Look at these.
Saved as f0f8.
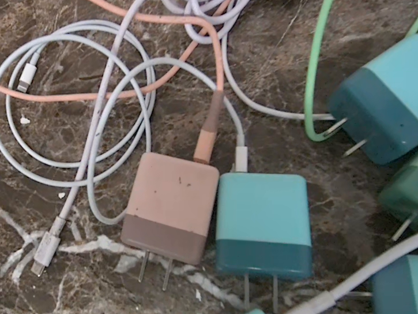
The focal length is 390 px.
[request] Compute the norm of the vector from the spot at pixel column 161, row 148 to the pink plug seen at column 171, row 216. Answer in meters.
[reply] 0.054 m.
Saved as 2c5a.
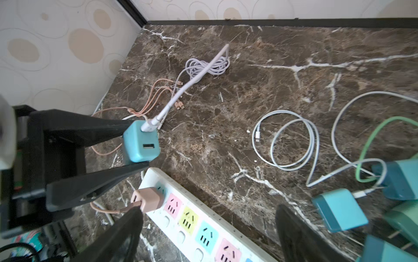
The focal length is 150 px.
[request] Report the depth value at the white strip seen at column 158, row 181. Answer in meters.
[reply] 0.317 m.
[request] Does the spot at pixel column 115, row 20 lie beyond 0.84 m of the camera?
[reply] No.
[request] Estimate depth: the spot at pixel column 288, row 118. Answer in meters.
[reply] 0.272 m.
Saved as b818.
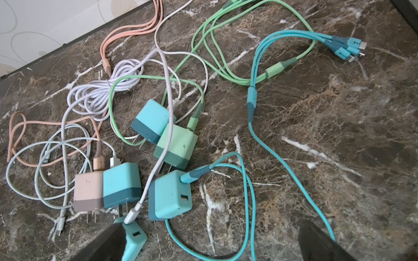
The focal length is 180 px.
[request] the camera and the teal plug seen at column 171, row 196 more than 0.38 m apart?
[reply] No.
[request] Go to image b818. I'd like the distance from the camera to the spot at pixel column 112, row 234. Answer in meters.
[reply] 0.085 m.
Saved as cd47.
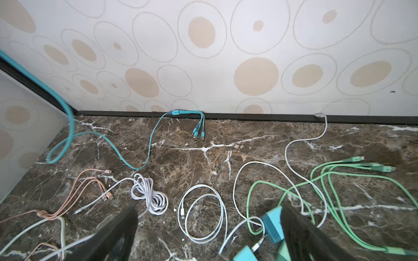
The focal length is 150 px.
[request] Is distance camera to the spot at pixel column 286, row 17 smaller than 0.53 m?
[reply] Yes.
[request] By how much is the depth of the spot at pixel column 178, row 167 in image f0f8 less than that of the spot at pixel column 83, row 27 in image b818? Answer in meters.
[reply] 0.192 m.
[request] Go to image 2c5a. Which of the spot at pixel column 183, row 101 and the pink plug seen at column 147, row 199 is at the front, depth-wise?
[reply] The pink plug seen at column 147, row 199.
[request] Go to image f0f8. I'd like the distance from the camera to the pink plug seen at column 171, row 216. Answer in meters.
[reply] 0.189 m.
